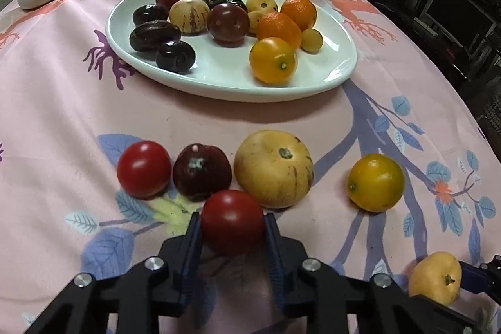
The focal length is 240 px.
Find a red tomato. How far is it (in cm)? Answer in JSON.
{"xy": [232, 221], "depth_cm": 10.5}
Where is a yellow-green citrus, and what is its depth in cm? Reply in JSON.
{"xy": [375, 182], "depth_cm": 12.6}
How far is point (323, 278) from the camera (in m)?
0.069
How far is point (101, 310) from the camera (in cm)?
6.1
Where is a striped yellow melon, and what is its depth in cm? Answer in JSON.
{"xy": [273, 168], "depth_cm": 12.0}
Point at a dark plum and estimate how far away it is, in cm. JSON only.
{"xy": [201, 172], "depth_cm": 12.0}
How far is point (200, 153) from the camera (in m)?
0.124
